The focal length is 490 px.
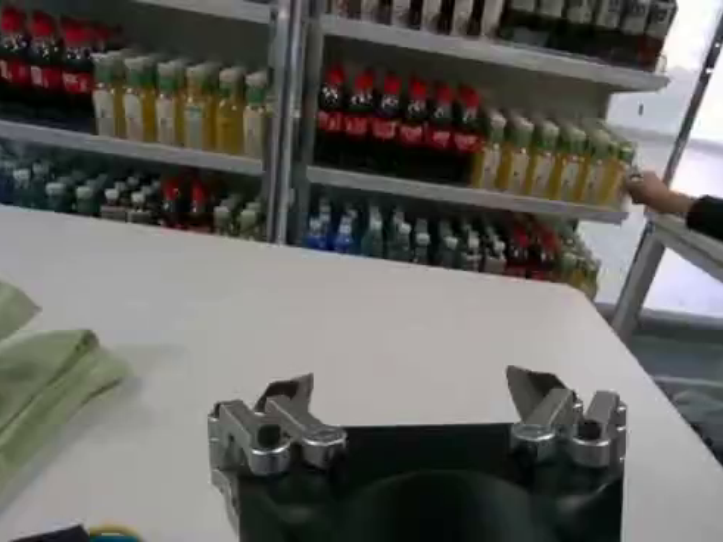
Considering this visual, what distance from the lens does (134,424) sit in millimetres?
323

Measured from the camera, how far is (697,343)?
2191 millimetres

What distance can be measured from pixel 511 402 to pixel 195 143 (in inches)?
44.84

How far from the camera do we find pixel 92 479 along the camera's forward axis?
0.283 m

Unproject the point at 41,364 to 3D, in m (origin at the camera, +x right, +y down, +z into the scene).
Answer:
(-0.227, 0.067, 0.363)

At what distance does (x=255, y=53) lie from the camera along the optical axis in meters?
1.470

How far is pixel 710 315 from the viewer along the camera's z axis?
212.5cm

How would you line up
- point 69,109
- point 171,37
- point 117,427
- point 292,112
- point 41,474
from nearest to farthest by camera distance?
point 41,474, point 117,427, point 292,112, point 69,109, point 171,37

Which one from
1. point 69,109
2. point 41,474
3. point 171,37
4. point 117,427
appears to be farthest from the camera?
point 171,37

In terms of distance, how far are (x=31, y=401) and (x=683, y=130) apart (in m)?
1.351

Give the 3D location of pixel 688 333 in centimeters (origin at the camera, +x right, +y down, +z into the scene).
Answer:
(155.0, 29.5, 217.1)

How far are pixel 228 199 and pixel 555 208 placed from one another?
915mm

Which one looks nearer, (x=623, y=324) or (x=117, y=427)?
(x=117, y=427)

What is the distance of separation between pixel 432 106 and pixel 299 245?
50.8 centimetres

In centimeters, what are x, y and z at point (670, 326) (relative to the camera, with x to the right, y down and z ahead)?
(144.9, 25.7, 215.5)

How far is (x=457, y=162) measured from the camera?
1.302 metres

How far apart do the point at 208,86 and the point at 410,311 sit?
3.324 ft

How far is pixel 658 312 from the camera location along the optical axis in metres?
2.130

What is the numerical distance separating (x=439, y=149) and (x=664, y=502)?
1074 mm

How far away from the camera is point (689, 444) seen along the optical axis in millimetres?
368

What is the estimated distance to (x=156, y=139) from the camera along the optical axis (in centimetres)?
130.2

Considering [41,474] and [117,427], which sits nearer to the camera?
[41,474]

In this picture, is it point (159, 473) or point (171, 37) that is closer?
point (159, 473)
